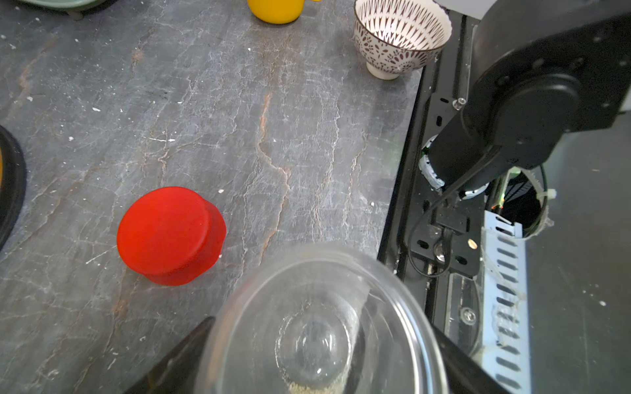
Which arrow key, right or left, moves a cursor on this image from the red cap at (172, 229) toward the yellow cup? Right
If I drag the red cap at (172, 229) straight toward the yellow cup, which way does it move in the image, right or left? Right
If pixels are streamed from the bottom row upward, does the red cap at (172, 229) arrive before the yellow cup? Yes
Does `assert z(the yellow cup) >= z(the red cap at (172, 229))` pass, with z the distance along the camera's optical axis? Yes
